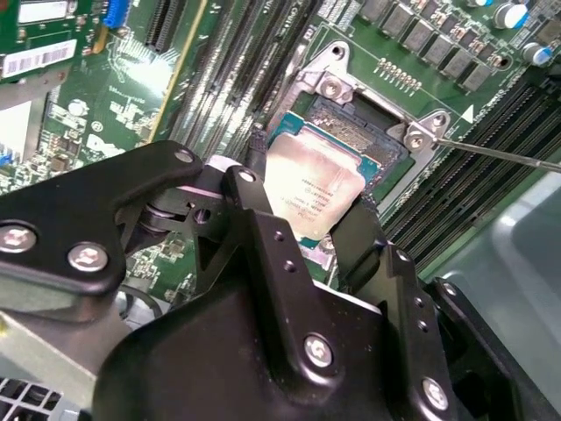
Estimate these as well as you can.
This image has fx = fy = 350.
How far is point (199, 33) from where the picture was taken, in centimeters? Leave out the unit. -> 12.3
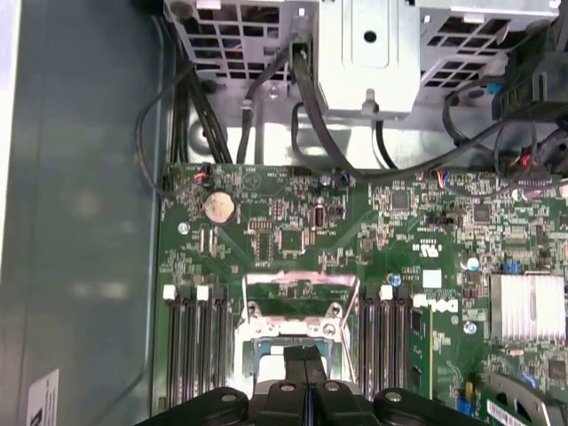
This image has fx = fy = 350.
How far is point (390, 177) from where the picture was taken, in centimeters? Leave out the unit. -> 23.3
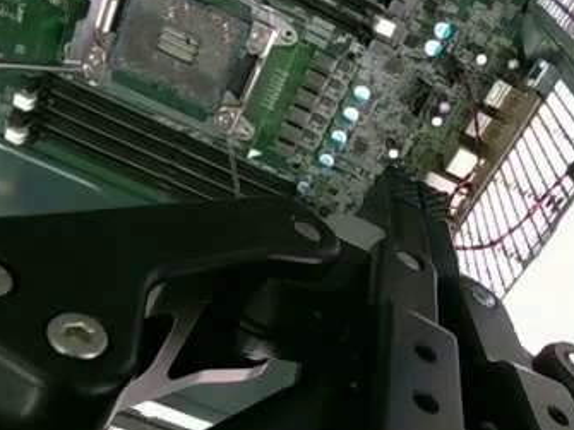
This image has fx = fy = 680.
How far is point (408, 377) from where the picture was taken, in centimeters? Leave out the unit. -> 8.3
